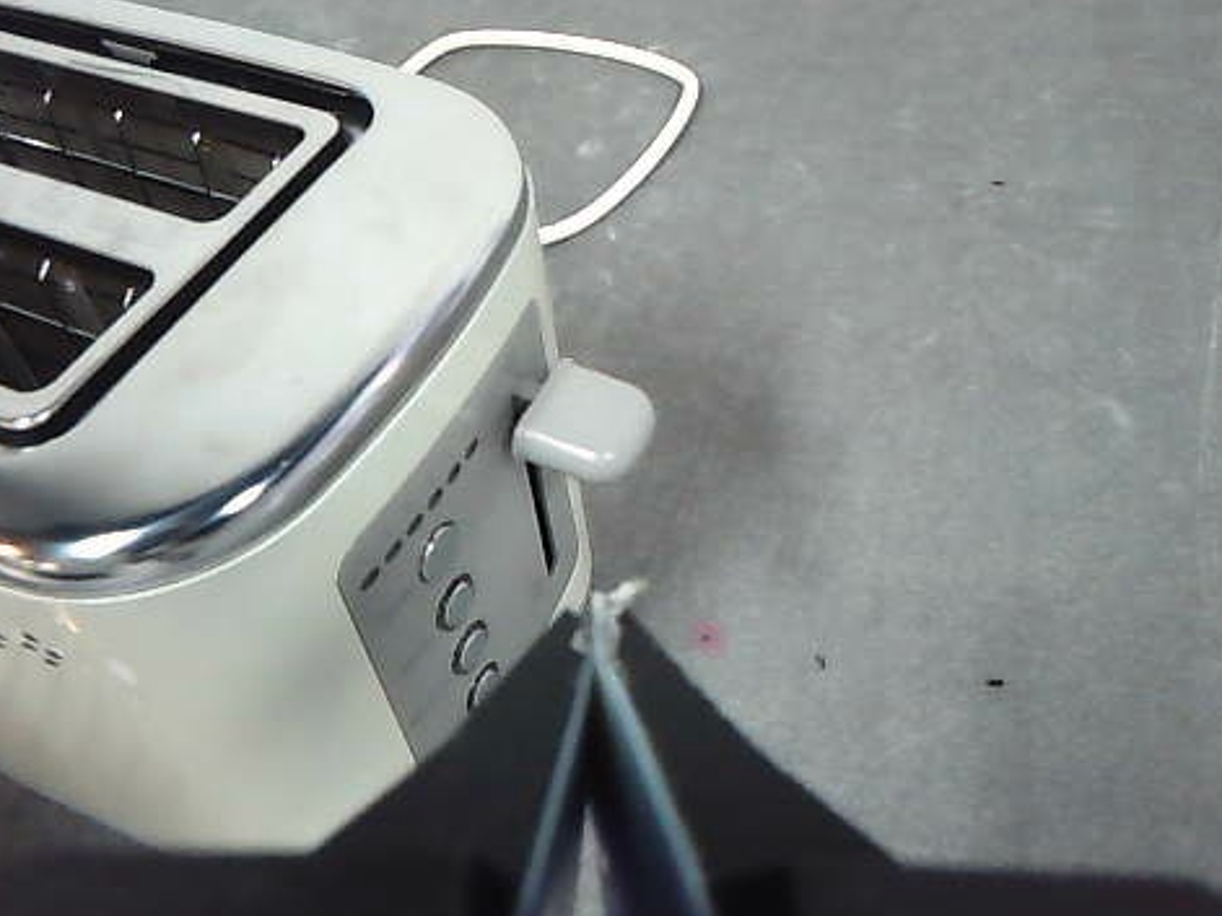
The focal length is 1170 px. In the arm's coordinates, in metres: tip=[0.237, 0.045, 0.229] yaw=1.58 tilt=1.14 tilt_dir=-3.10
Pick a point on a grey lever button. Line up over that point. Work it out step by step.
Grey lever button: at (582, 424)
Going straight down, the gripper lands: below the image
Gap right in the image ≈ -0.013 m
Gap up in the image ≈ 0.114 m
Image right, in the arm's axes = (cos(yaw), sin(yaw)) = (cos(1.58), sin(1.58)) = (-0.009, 1.000)
Image up, in the arm's axes = (-sin(yaw), cos(yaw)) = (-1.000, -0.009)
Move = gap right × image right + gap up × image up = -0.013 × (-0.009, 1.000) + 0.114 × (-1.000, -0.009) = (-0.114, -0.014) m
Target = tip + move = (0.237, 0.045) + (-0.114, -0.014) = (0.123, 0.031) m
Length of the move = √((-0.114)² + (-0.014)²) = 0.115 m
Lined up before the move (within 0.02 m)? 0.115 ≥ 0.02, so no
